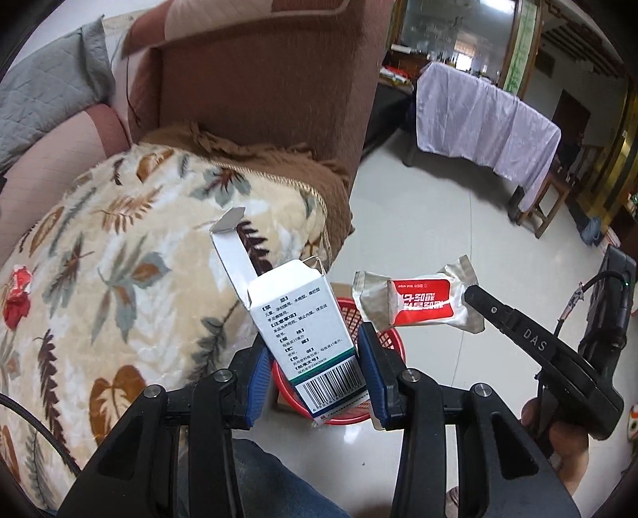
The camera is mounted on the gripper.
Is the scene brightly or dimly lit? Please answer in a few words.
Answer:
Brightly lit.
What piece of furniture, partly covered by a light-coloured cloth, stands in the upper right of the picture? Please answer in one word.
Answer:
Table
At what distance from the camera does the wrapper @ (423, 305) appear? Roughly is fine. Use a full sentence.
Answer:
The wrapper @ (423, 305) is at a depth of 20 cm.
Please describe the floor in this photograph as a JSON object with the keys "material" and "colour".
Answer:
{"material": "tile", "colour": "white"}
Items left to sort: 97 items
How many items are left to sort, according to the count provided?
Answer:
There are 97 items left to sort.
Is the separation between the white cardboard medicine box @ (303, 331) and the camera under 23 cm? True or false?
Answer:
True
